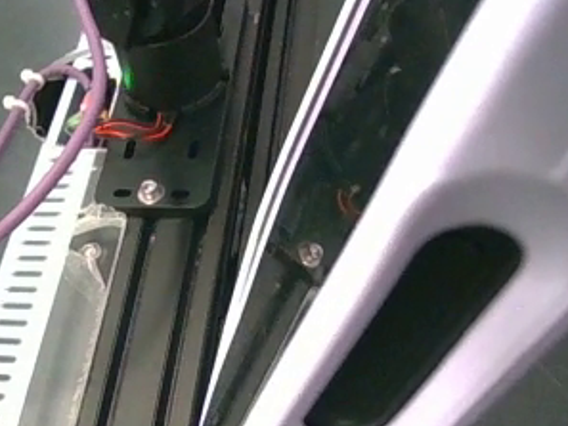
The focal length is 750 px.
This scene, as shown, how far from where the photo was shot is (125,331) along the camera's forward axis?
0.392 meters

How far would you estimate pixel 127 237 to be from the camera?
43.1 centimetres

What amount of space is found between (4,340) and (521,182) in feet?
1.318

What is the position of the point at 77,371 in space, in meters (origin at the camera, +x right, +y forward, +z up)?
(-0.108, 0.378, -0.083)

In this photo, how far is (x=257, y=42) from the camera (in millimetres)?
529

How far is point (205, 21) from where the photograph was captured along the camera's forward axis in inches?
17.16

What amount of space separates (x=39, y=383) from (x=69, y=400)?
0.069 ft

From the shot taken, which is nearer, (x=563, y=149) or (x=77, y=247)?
(x=563, y=149)

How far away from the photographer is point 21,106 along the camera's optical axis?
1.639ft

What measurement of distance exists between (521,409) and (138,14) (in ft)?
0.890

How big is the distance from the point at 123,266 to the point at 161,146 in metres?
0.084

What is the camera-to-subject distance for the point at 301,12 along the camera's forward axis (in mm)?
554

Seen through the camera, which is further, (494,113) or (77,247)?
(77,247)

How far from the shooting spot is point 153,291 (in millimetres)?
406

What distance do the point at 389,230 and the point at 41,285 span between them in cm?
40.8

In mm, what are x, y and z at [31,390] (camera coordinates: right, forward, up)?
(-132, 373, -92)

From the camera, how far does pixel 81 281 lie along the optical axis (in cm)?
41.4

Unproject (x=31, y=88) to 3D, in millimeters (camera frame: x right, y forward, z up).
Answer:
(-173, 511, 85)

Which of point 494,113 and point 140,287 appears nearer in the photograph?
point 494,113

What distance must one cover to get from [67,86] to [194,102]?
0.356ft

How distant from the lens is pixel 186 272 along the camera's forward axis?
1.359ft
